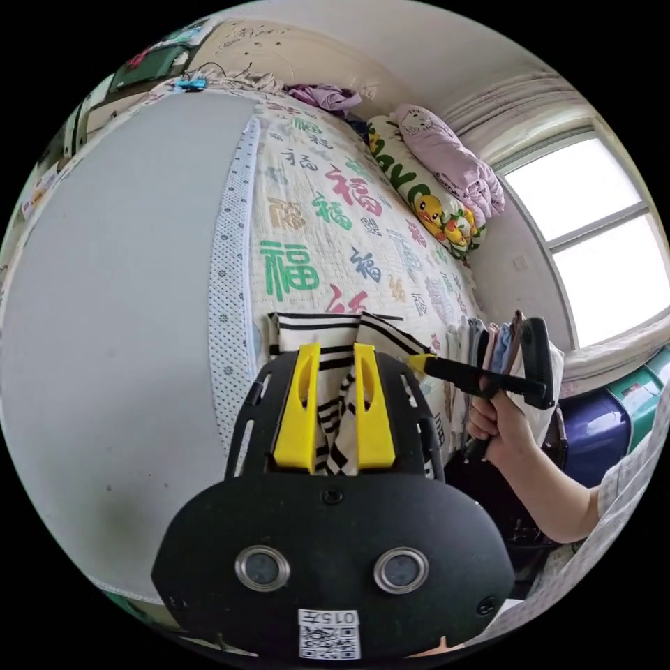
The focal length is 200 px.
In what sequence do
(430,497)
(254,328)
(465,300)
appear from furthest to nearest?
(465,300) → (254,328) → (430,497)

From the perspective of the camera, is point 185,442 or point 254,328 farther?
point 254,328

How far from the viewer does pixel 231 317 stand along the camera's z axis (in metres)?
0.211

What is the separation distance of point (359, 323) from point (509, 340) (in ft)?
1.395

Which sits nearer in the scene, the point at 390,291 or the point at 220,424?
the point at 220,424

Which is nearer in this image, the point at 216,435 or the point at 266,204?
the point at 216,435

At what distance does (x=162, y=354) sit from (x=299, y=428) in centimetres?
18.0

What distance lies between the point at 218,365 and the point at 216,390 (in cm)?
2.7

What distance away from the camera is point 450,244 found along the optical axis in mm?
864

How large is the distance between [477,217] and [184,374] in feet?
3.880

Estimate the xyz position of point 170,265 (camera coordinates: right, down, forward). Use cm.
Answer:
(-19.7, -8.9, 16.9)

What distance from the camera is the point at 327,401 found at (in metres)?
0.262

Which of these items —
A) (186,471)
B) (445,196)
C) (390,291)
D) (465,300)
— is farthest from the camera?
(465,300)

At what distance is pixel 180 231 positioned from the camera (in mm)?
181

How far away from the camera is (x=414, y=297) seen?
474mm

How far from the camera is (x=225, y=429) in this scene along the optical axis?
0.169m

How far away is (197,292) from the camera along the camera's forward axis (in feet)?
0.617

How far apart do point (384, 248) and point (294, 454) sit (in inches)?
19.42

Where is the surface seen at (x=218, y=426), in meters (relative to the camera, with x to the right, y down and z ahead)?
(-0.122, 0.086, 0.167)

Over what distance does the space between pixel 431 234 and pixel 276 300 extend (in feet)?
2.905

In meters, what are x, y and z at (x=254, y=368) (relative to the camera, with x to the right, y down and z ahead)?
(-0.097, 0.030, 0.213)

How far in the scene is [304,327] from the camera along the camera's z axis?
0.264 meters

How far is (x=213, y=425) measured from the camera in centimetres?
16.4
